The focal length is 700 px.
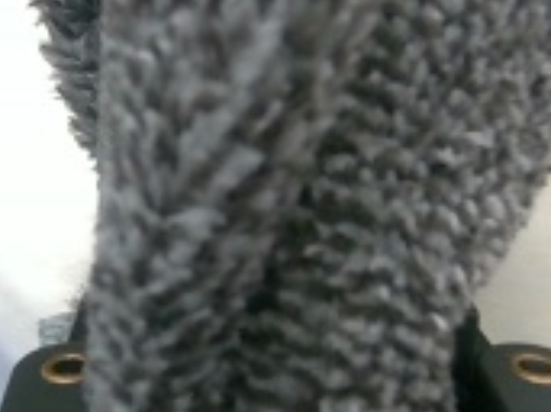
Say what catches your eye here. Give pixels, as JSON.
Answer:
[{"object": "cloth", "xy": [330, 152]}]

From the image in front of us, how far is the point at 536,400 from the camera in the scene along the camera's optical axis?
2.89 inches

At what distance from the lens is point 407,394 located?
6.5 cm

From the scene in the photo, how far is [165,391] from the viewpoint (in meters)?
0.060

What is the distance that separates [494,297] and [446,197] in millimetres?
182

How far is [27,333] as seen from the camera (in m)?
0.244

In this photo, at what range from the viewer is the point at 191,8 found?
0.052 m

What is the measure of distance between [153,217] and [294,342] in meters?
0.017

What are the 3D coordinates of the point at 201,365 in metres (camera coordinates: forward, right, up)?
(0.061, -0.007, -0.014)

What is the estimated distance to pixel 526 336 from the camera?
0.754 ft

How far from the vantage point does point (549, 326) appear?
0.231 metres

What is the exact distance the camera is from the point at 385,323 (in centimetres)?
6.4

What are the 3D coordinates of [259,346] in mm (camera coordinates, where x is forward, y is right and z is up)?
(63, -2, -13)
